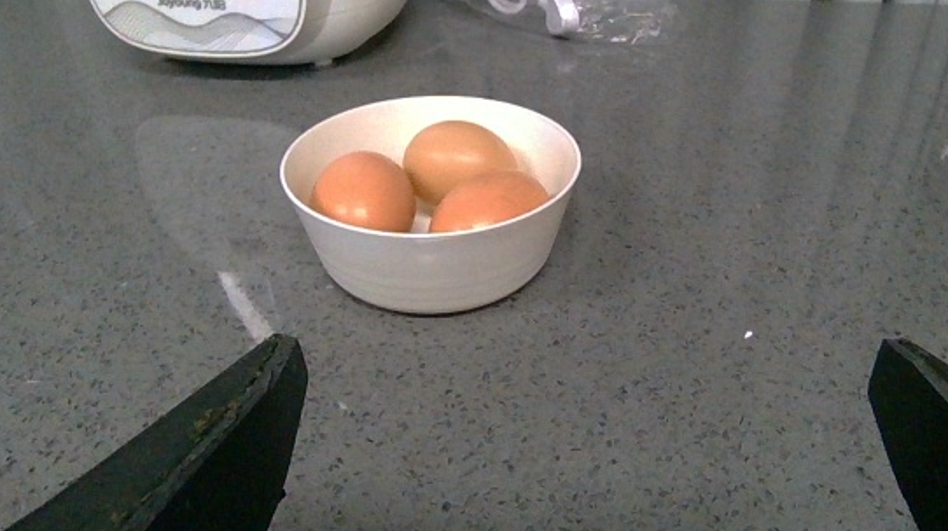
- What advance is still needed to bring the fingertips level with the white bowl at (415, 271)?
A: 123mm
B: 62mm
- A: 123mm
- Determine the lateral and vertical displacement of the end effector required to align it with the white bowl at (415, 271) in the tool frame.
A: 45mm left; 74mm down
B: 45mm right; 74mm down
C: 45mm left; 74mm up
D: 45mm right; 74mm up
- A: 45mm left; 74mm down
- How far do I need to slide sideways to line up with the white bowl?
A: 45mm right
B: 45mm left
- B: 45mm left
